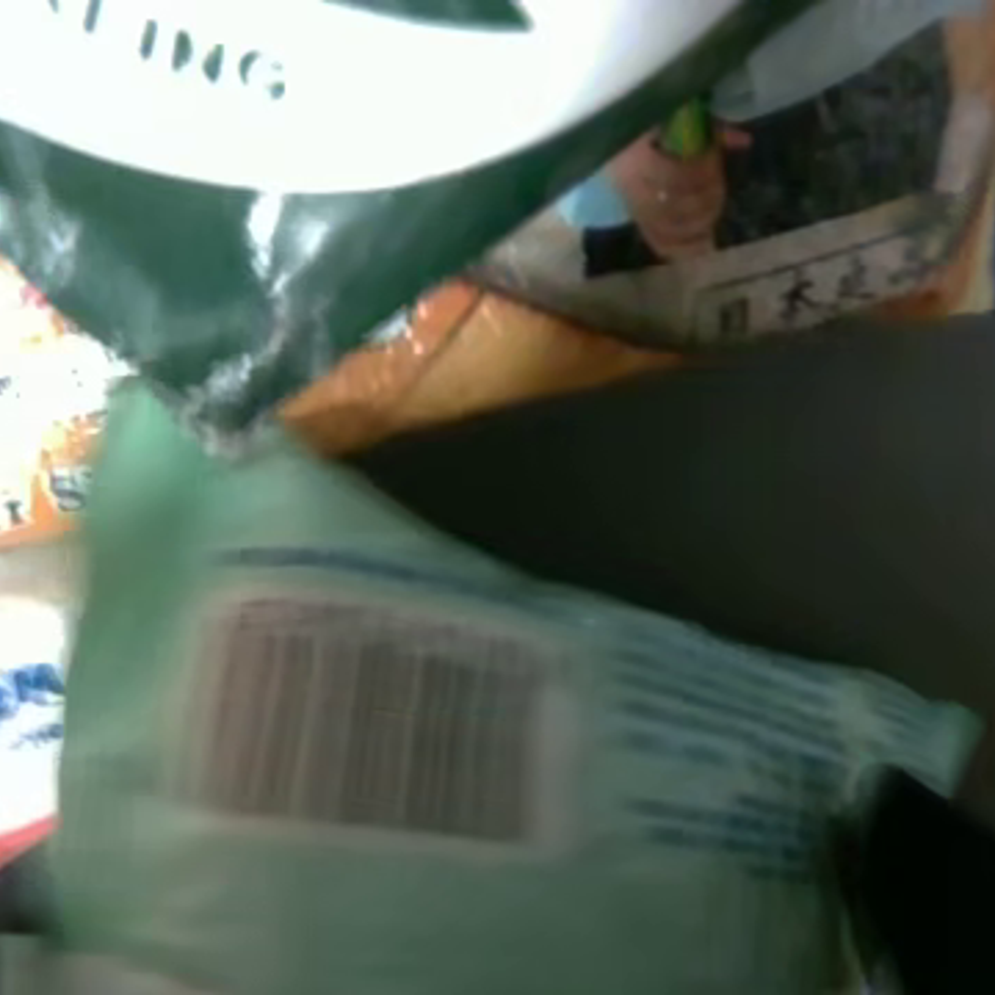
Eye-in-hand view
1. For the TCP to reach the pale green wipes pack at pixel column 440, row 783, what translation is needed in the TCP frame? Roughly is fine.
0cm left, 2cm up, 2cm back
